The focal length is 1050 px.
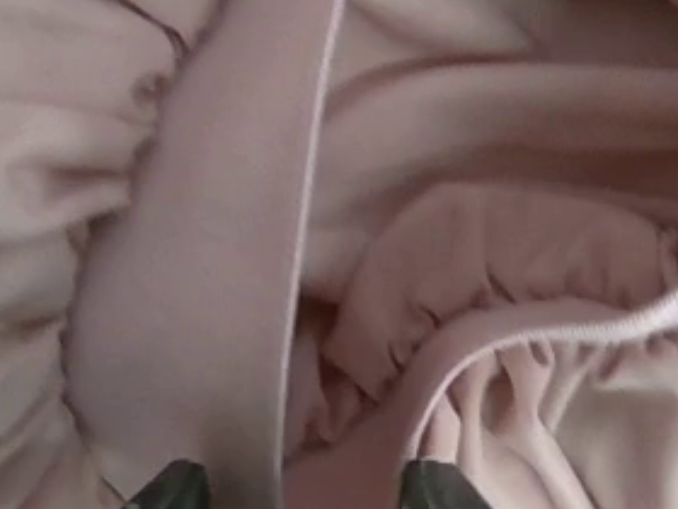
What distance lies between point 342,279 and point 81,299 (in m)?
0.05

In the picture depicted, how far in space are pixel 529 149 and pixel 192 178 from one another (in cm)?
6.6

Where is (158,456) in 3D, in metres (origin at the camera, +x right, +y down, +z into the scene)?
(-0.026, 0.030, 0.153)

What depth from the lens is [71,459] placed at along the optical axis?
6.45 inches

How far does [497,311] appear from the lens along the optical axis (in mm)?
166

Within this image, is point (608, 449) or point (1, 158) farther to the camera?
point (608, 449)

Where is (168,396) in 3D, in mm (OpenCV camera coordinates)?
(-24, 20, 148)

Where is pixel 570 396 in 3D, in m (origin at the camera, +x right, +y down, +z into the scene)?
(0.039, 0.024, 0.172)

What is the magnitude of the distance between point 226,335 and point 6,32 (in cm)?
5.5

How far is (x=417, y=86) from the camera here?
180 millimetres

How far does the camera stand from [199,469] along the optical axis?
147 mm

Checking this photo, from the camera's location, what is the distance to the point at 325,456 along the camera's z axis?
6.68 inches

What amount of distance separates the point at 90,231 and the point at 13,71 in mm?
25

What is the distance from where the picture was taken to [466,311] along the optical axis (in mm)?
170

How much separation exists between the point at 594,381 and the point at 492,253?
2.7 centimetres

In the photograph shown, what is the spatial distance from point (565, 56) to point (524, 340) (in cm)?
6.0

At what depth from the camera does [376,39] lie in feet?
0.60

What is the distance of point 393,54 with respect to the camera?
184 millimetres

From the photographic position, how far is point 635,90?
0.18 meters
